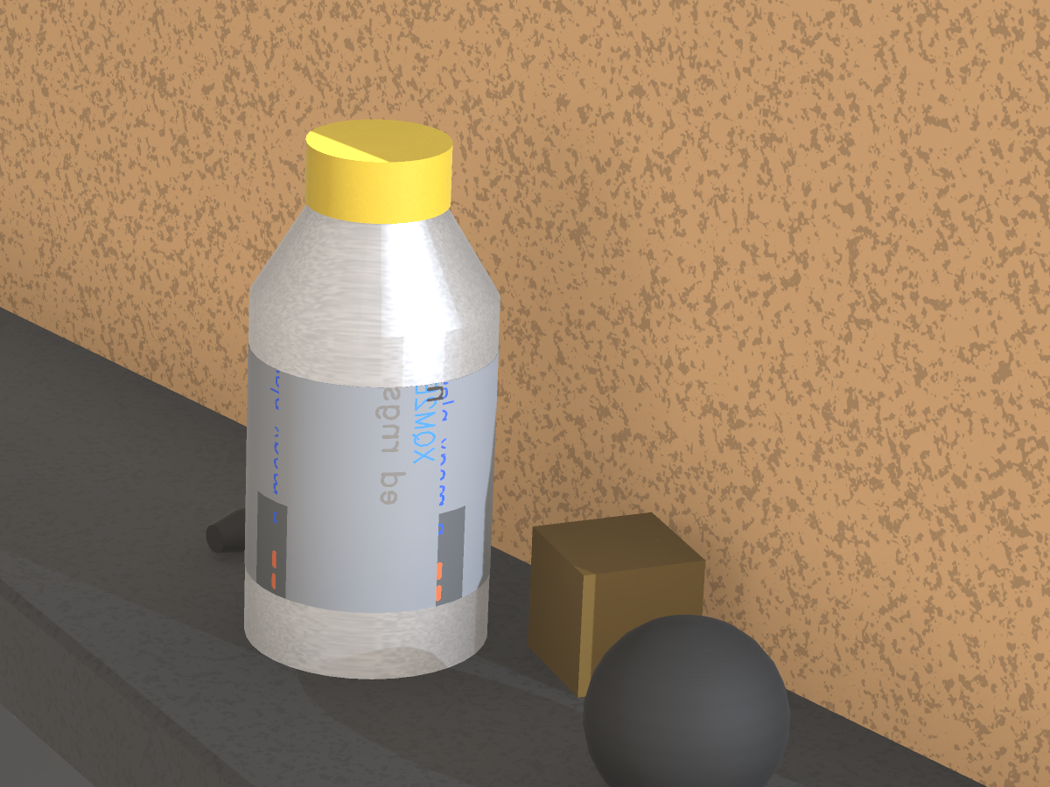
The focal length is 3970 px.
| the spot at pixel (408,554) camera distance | 81 cm. |
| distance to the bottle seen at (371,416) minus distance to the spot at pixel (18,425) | -15 cm. |
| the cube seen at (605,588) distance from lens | 81 cm. |
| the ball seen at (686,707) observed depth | 74 cm. |
